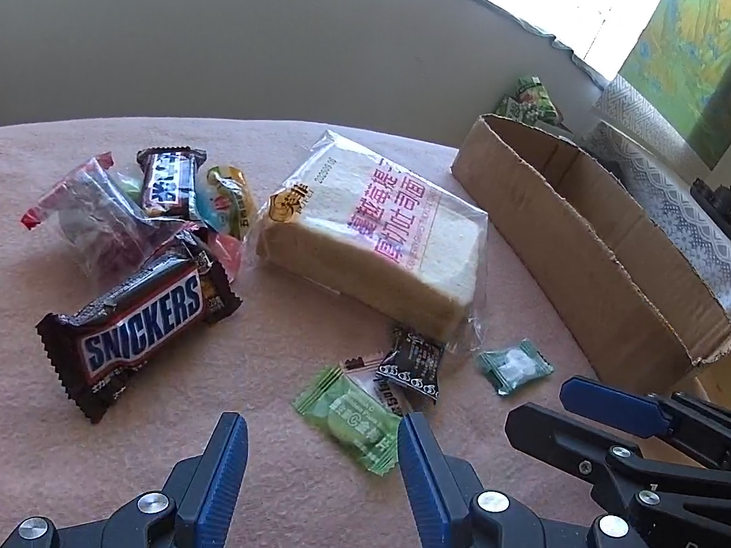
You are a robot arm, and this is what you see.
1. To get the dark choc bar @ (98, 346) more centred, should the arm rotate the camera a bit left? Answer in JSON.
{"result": "yes"}
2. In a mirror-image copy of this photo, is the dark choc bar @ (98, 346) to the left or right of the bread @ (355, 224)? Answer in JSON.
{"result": "right"}
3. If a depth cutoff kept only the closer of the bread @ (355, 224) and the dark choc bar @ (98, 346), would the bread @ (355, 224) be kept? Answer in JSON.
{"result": "no"}
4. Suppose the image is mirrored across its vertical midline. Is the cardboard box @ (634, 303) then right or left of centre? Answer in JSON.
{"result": "left"}
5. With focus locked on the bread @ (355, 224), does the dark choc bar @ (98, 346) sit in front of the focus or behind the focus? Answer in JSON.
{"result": "in front of the focus"}
